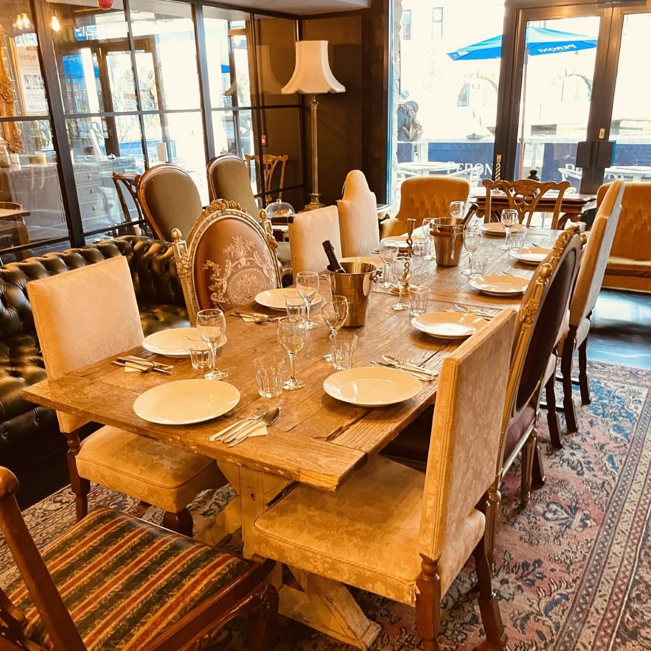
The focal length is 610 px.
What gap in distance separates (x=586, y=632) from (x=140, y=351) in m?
1.46

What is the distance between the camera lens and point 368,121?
5.48 metres

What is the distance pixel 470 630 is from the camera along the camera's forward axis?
1.67 m

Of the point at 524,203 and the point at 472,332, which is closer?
the point at 472,332

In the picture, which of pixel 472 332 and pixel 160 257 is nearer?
pixel 472 332

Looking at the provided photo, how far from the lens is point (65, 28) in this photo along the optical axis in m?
3.59

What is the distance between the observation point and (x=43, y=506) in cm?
225

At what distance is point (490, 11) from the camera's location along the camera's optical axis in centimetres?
523

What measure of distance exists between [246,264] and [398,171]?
3953mm

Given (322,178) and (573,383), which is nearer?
(573,383)

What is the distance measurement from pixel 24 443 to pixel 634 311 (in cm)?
380

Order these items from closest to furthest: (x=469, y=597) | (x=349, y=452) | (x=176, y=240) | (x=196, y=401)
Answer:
(x=349, y=452) → (x=196, y=401) → (x=469, y=597) → (x=176, y=240)

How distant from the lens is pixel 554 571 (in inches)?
73.9

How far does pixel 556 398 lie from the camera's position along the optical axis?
296 centimetres

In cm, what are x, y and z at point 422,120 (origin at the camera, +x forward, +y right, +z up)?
(589, 93, 197)

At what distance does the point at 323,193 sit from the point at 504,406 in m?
4.65

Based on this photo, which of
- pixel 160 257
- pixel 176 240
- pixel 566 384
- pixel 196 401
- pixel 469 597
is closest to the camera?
pixel 196 401

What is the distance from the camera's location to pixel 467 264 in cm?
272

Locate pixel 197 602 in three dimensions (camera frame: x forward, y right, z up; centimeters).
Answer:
(124, -26, -56)

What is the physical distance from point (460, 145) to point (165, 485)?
5101 mm

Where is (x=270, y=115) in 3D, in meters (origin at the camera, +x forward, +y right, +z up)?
(5.50, -0.49, 1.88)

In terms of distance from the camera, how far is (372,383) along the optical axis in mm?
1518

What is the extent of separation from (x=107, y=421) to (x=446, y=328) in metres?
1.00
